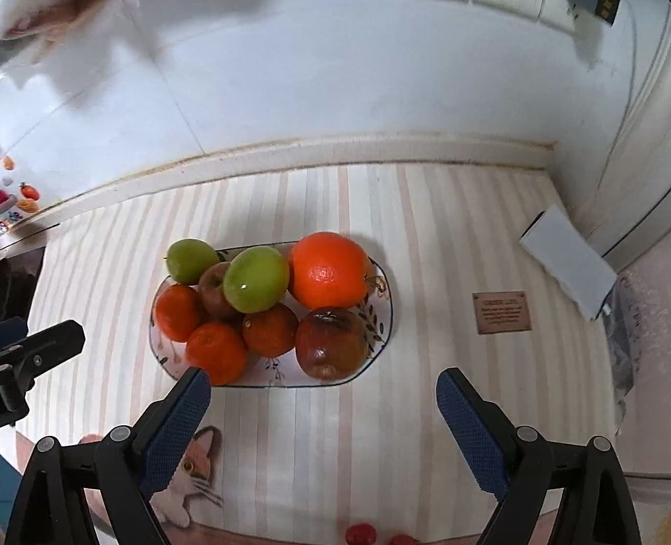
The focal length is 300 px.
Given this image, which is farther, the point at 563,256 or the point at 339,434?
the point at 563,256

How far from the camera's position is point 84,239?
42.3 centimetres

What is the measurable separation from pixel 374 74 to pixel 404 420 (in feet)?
1.266

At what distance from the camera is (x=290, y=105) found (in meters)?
0.343

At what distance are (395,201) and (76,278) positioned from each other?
1.788 ft

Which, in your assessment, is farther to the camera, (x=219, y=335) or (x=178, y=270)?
(x=178, y=270)

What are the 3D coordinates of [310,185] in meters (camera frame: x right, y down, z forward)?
(-0.034, -0.123, 0.412)

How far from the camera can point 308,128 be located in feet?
1.243

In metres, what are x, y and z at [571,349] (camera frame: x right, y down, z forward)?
(0.296, 0.090, 0.280)

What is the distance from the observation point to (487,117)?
0.345 m

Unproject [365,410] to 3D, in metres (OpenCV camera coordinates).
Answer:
(0.031, 0.138, 0.279)

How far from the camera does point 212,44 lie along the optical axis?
0.244 meters

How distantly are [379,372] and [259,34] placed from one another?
1.269 feet

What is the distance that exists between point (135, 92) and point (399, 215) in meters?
0.391

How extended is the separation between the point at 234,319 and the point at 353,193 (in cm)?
22.8

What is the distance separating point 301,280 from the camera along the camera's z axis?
0.268 m

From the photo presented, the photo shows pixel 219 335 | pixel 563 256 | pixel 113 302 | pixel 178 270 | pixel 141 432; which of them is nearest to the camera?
pixel 141 432

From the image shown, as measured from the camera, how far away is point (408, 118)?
14.25 inches

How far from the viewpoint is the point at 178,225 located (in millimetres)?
406

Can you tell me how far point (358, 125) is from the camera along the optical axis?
1.233 ft

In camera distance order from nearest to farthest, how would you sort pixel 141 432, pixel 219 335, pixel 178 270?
pixel 141 432
pixel 219 335
pixel 178 270

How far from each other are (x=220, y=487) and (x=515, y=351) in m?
0.361

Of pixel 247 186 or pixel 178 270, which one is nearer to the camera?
pixel 178 270
